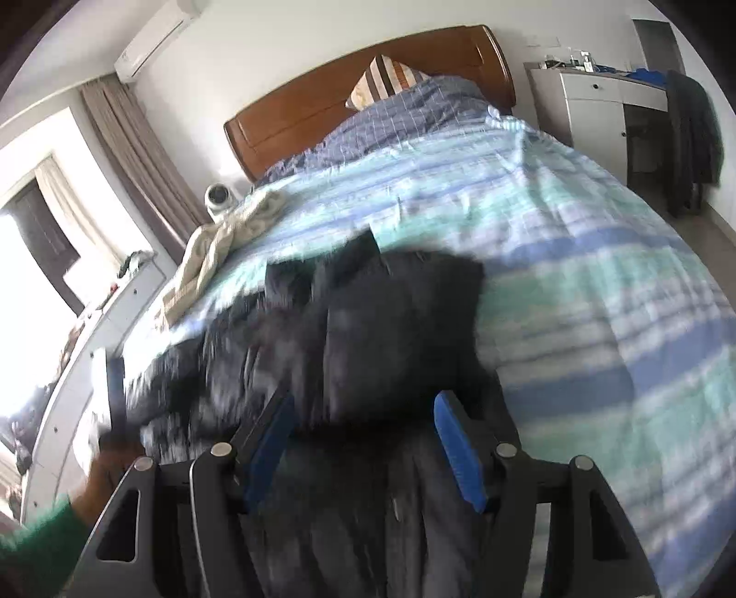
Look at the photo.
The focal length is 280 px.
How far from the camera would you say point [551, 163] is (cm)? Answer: 52.0cm
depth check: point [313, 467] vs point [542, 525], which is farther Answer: point [313, 467]
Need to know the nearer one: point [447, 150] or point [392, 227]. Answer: point [392, 227]
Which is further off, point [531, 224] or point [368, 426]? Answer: point [531, 224]
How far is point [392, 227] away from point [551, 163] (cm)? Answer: 46.8cm
